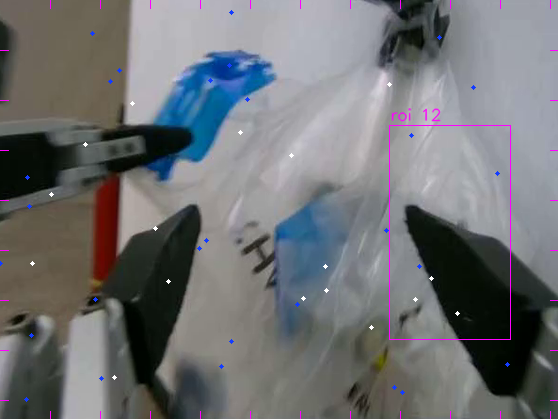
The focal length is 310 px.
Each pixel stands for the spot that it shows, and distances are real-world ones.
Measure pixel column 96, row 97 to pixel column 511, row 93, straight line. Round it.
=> 224 cm or so.
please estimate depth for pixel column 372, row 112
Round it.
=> The camera is 32 cm from pixel column 372, row 112.
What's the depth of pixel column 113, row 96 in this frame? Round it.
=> Its depth is about 201 cm.
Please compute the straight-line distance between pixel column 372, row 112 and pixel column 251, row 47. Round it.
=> Somewhere around 24 cm.
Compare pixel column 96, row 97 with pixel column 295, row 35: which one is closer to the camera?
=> It's pixel column 295, row 35.
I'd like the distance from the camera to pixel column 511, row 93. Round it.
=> Roughly 25 cm.
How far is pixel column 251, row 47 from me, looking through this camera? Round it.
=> Depth: 48 cm.
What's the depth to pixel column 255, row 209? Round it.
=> Around 47 cm.
